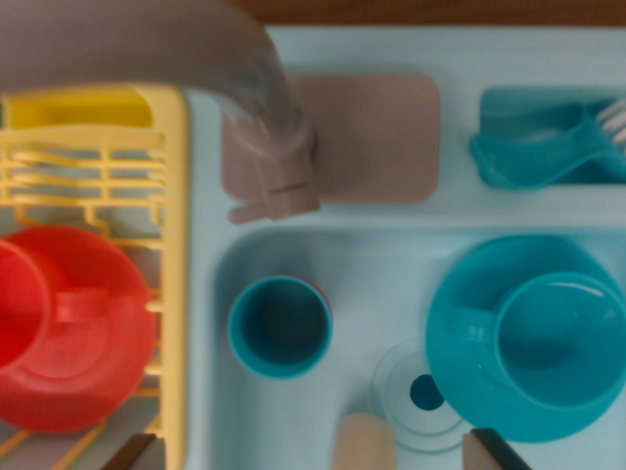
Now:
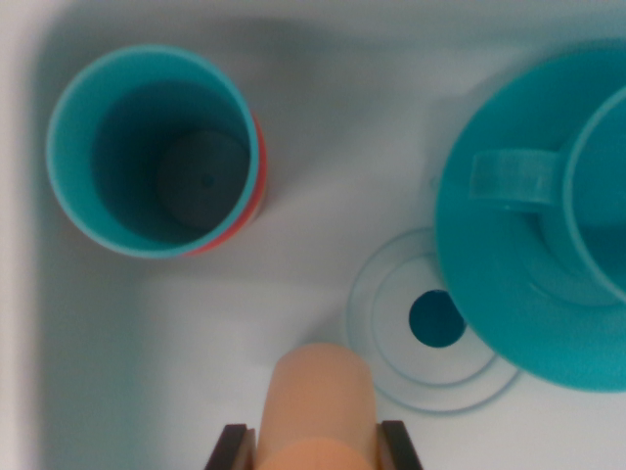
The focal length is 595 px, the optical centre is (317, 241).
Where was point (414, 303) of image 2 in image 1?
[412, 382]
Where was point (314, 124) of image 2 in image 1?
[352, 273]
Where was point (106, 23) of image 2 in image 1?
[246, 245]
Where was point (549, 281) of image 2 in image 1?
[494, 373]
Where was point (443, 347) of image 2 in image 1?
[430, 410]
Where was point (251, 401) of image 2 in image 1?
[312, 442]
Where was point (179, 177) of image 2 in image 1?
[273, 310]
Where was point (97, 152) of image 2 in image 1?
[244, 319]
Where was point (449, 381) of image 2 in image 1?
[434, 431]
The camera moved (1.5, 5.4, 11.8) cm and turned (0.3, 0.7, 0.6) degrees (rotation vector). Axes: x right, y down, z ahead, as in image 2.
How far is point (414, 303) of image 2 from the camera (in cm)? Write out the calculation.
Match in image 1: (412, 382)
Lens distortion: small
With the camera's turn undone = (412, 382) rotated by (-0.3, -0.7, -0.6) degrees = (406, 384)
Parallax in y = 384 − 303 = 81 px
Pixels from centre = 384 − 241 = 143 px
Depth = (focal length × move down − pixels from centre × move ahead) ÷ parallax = (595 × 5.4 − 143 × 11.8) ÷ 81 = (3213 − 1687.4) ÷ 81 = 1525.6 ÷ 81 = 18.8 cm
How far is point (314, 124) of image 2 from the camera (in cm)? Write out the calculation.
Match in image 1: (352, 273)
Lens distortion: small
With the camera's turn undone = (352, 273) rotated by (-0.3, -0.7, -0.6) degrees = (345, 276)
Parallax in y = 276 − 124 = 152 px
Pixels from centre = 276 − 241 = 35 px
Depth = (focal length × move down − pixels from centre × move ahead) ÷ parallax = (595 × 5.4 − 35 × 11.8) ÷ 152 = (3213 − 413) ÷ 152 = 2800 ÷ 152 = 18.4 cm
